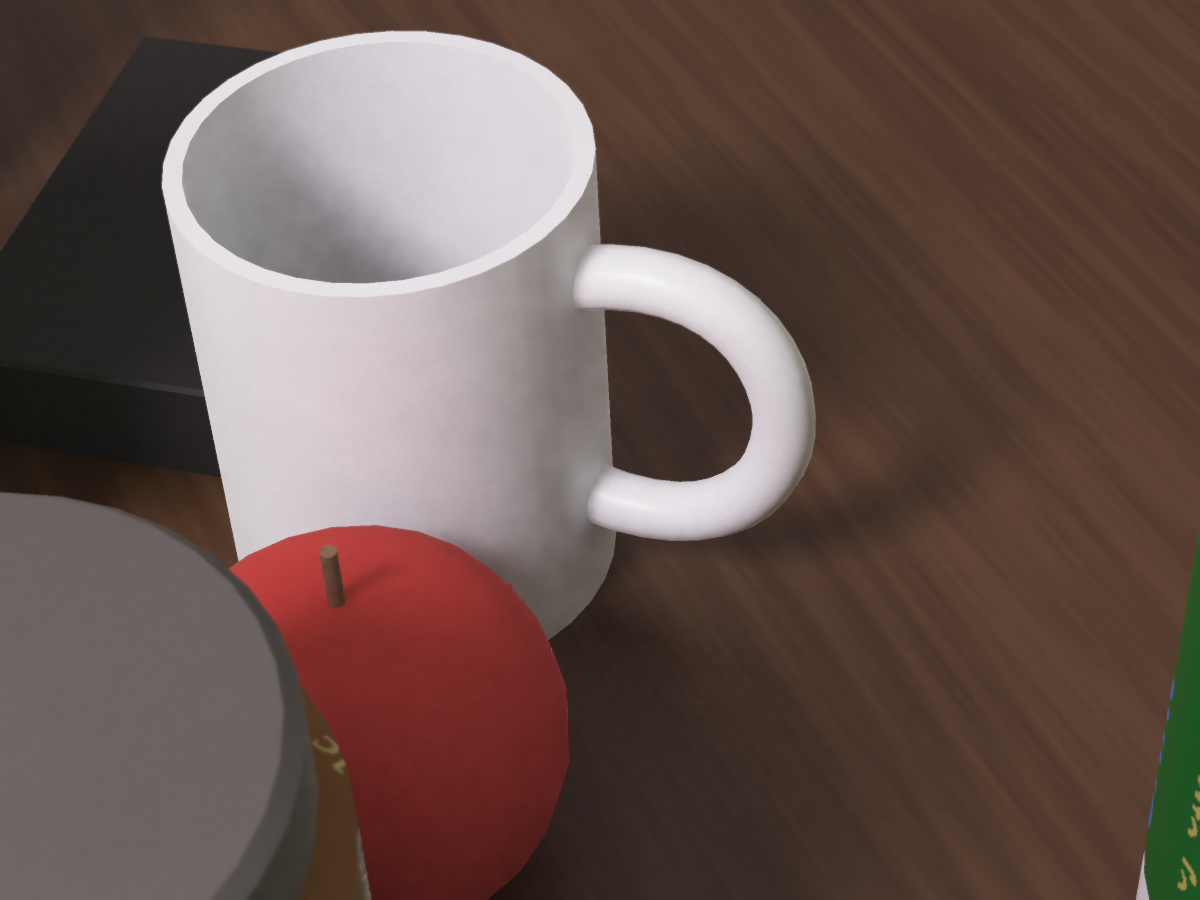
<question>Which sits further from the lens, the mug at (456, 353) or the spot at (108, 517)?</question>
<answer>the mug at (456, 353)</answer>
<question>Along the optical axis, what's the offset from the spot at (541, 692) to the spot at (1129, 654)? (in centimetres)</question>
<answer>roughly 5.6 cm</answer>
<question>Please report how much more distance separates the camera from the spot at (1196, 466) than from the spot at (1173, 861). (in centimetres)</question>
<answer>roughly 9.9 cm</answer>
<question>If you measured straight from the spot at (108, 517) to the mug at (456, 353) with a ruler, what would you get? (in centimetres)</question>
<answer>roughly 10.1 cm</answer>
